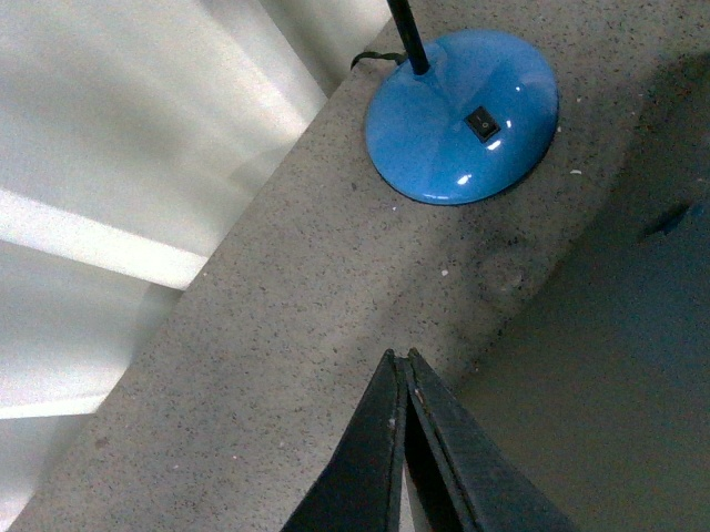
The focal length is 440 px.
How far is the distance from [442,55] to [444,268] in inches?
6.11

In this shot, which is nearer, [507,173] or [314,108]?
[507,173]

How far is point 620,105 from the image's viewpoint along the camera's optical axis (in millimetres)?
286

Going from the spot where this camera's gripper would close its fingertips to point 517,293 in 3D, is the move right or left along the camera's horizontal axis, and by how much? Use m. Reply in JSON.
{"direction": "right", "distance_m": 0.095}

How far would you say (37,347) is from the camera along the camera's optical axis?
32.2cm

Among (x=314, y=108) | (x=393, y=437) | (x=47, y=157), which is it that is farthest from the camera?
(x=314, y=108)

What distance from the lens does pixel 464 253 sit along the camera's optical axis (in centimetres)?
30.1

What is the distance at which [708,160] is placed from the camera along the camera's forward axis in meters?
0.254

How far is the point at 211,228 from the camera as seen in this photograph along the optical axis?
0.379m

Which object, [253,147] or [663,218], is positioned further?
[253,147]

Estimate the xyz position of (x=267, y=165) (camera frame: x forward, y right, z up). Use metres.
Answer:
(0.400, -0.078, 0.097)

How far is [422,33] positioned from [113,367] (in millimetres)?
387

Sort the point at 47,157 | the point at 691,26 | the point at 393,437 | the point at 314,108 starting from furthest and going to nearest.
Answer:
the point at 314,108
the point at 691,26
the point at 47,157
the point at 393,437

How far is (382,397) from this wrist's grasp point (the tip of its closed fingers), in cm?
2.2

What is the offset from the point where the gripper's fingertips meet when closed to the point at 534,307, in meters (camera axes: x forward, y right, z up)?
(0.170, 0.102, 0.000)

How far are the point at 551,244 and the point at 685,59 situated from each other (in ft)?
0.471

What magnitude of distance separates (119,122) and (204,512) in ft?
0.928

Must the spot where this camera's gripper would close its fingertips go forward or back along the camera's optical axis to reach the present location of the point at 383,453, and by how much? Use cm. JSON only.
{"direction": "back", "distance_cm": 3.4}

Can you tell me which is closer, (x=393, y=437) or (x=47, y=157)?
(x=393, y=437)

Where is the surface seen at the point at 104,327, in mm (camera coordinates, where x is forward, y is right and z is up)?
(366, -208, -46)

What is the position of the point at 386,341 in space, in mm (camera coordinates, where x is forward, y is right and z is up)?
(306, 22, -48)

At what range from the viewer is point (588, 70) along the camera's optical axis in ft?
0.985

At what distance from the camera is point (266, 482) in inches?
12.32

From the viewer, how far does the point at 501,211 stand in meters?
0.299

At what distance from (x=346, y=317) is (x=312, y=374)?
0.048 metres

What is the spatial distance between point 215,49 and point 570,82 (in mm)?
240

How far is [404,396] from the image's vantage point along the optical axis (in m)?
0.082
